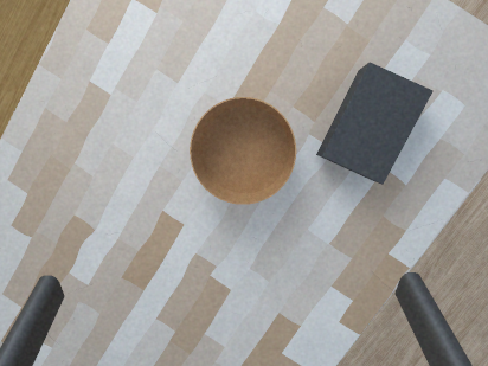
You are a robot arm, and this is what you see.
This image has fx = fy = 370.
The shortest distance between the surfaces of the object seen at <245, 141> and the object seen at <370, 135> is 1.2 inches.
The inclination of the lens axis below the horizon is 82°.
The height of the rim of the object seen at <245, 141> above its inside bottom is 2.2 inches.
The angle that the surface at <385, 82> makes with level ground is 0°.
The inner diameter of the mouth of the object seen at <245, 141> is 4.6 inches.
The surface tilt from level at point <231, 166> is 0°.
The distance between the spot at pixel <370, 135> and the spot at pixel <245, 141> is 5.8 inches.
